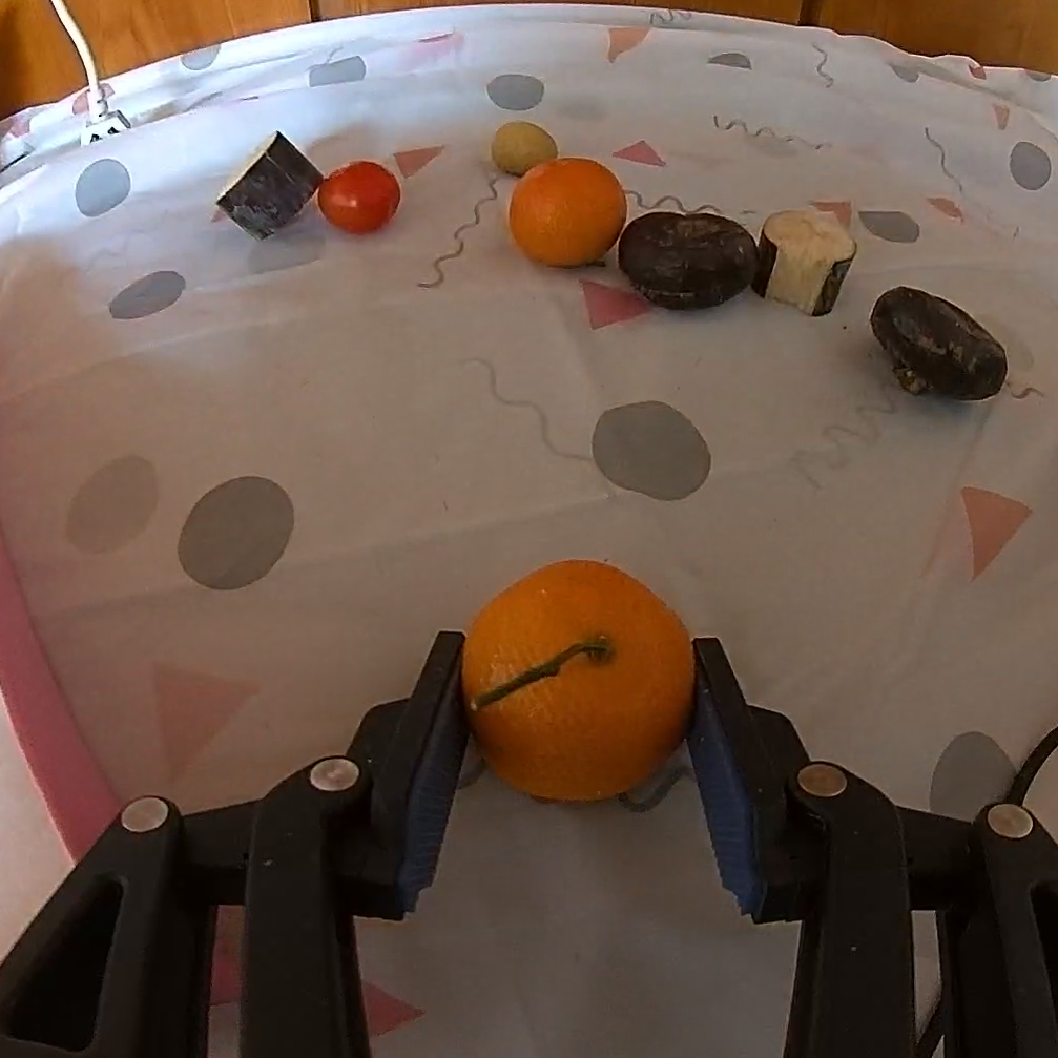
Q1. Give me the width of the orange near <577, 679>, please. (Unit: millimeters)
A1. The real-world width of the orange near <577, 679> is close to 37 mm.

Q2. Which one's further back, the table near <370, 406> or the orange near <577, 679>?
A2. In this photo, of the table near <370, 406> and the orange near <577, 679>, the more distant one is the table.

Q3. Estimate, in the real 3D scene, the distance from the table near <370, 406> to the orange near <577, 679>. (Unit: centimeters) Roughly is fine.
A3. The table near <370, 406> and the orange near <577, 679> sit about 10 cm from each other.

